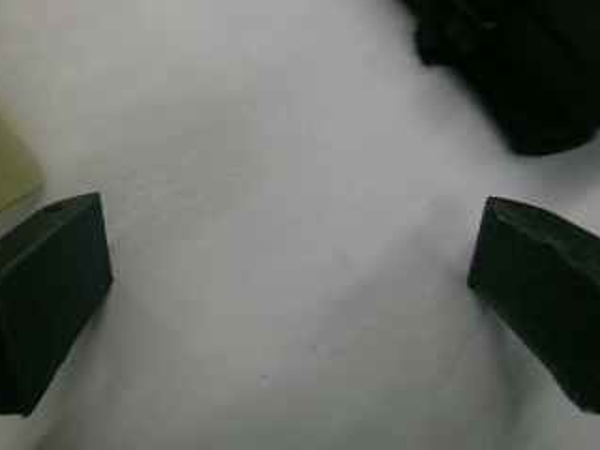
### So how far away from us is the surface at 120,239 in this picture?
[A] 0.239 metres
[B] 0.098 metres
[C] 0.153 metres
[B] 0.098 metres

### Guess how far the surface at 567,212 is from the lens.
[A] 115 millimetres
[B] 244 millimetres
[A] 115 millimetres

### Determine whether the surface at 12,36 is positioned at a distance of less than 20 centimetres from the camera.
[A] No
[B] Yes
[B] Yes

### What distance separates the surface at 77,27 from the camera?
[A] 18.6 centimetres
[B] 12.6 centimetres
[B] 12.6 centimetres

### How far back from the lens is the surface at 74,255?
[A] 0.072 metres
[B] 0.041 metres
[A] 0.072 metres

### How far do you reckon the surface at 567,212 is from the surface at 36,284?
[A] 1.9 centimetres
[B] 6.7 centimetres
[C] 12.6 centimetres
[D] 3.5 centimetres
[C] 12.6 centimetres

